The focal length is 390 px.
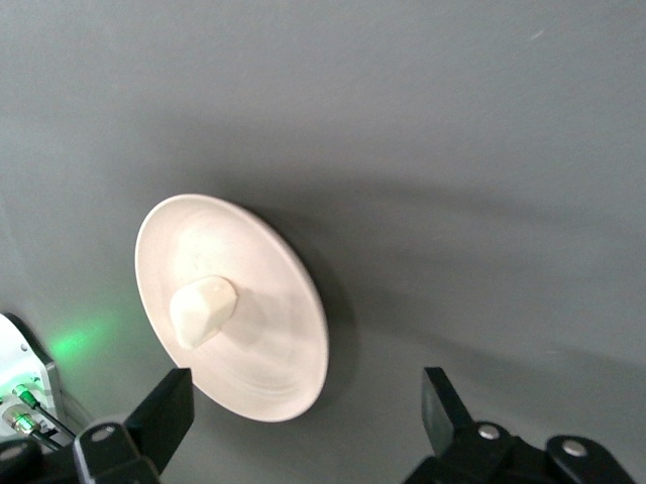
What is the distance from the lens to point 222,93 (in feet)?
0.878

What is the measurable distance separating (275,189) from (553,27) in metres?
0.180

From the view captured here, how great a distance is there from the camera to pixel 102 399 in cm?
56.6

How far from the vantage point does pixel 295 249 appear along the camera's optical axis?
0.929 ft

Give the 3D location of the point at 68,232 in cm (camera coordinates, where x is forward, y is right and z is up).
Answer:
(44.1, -29.3, 1.3)

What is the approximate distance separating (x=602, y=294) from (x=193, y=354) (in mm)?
332

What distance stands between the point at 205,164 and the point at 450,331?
0.213 meters

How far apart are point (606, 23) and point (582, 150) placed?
5.2 cm

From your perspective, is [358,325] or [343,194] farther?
[358,325]

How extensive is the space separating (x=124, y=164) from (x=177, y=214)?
0.090 m

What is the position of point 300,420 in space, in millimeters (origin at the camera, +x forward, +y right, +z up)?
(349, -23, -160)

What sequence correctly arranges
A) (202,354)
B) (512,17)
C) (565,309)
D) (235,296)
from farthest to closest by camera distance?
(202,354) > (235,296) > (565,309) > (512,17)

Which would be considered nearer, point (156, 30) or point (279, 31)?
point (279, 31)

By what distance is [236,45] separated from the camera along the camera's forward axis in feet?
0.819

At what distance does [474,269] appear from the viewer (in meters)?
0.223

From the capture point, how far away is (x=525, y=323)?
0.718ft

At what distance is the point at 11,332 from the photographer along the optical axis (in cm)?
62.4

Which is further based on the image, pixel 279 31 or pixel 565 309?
pixel 279 31

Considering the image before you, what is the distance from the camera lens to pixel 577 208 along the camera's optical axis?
0.614ft

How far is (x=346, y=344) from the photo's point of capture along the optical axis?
29.0 centimetres

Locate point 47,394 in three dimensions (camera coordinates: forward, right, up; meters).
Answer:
(0.636, -0.457, -0.249)

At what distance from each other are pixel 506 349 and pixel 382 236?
0.099 metres

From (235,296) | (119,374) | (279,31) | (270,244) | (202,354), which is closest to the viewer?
(279,31)
